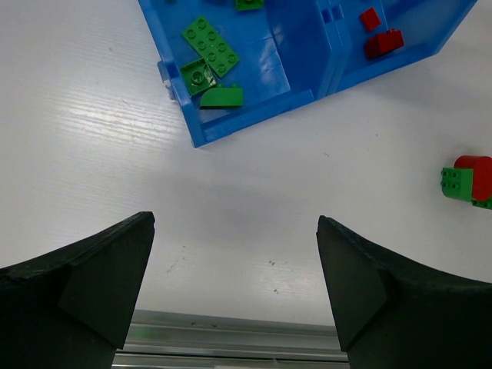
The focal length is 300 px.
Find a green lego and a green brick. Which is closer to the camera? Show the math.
Green lego: at (204, 38), depth ≈ 33.3 cm
Green brick: at (457, 184), depth ≈ 41.6 cm
Comparison: 33.3 < 41.6
Closer to the camera: green lego
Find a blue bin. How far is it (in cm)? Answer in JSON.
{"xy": [300, 48], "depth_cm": 31.1}
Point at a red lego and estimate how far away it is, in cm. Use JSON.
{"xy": [370, 18], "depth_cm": 36.9}
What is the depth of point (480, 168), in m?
0.414
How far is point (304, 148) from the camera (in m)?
0.389
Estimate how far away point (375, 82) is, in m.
0.397
